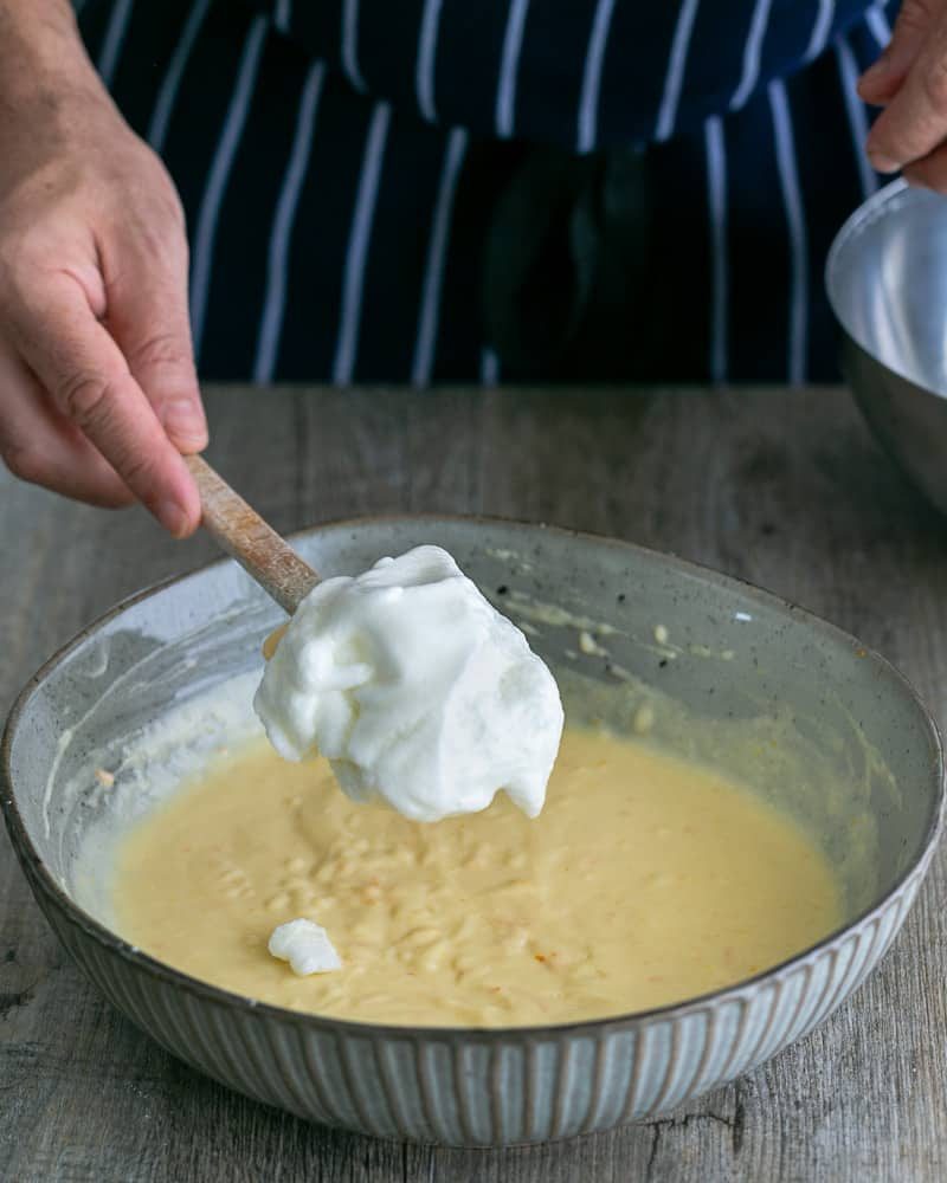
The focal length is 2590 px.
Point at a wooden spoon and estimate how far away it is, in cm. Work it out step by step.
Pixel: (251, 538)
Endpoints: (185, 458), (301, 598)
Size in pixels = sqrt((301 - 185)**2 + (598 - 458)**2) = 182 px
Real size ~ 5.2 cm
Depth = focal length * real size / size in pixels = 2590 * 5.2 / 182 = 74.0 cm
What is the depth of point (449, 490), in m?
0.951
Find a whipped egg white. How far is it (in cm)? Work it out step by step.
Pixel: (414, 691)
Endpoints: (287, 629), (554, 757)
Size in pixels = sqrt((554 - 287)**2 + (757 - 629)**2) = 296 px
Real size ~ 7.8 cm
Depth = focal length * real size / size in pixels = 2590 * 7.8 / 296 = 68.2 cm
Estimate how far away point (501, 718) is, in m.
0.678
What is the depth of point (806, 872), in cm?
74.3
